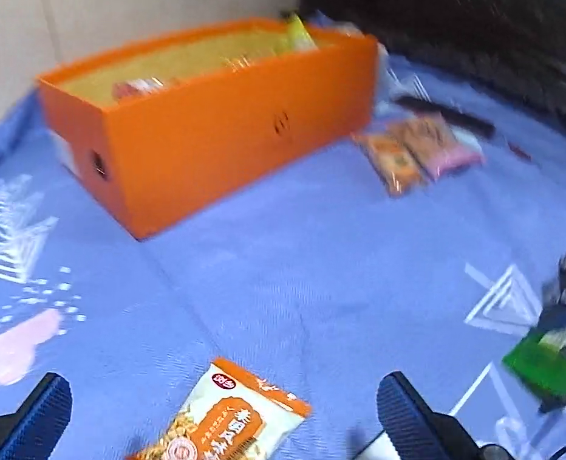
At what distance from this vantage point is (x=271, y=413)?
176mm

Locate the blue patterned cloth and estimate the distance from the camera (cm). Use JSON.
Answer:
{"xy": [291, 274], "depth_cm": 26.5}

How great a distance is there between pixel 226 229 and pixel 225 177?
1.94 inches

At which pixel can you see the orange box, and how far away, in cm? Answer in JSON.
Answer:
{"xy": [218, 116], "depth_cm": 28.1}

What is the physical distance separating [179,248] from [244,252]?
51 mm

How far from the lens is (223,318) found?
234 millimetres

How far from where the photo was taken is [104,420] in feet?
0.564

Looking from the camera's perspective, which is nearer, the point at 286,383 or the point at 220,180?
the point at 286,383

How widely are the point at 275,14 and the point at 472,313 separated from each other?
69.0 cm

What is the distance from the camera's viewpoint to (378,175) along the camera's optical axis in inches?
14.77

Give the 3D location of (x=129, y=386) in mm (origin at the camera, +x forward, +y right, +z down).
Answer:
(190, -88, 91)

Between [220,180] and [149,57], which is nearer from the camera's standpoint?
[220,180]

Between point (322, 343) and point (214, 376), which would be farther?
point (322, 343)

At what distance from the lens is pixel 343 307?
9.62 inches

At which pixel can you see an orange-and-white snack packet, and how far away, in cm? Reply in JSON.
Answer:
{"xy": [224, 441], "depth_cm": 15.9}

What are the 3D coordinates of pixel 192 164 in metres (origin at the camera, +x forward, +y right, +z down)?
(0.286, -0.070, -0.052)

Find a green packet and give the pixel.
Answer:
(546, 359)

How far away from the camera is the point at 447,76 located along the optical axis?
61.0 centimetres

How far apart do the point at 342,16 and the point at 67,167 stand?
62.6 centimetres

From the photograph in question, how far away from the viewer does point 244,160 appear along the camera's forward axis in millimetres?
329

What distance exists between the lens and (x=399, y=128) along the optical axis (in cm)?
41.3
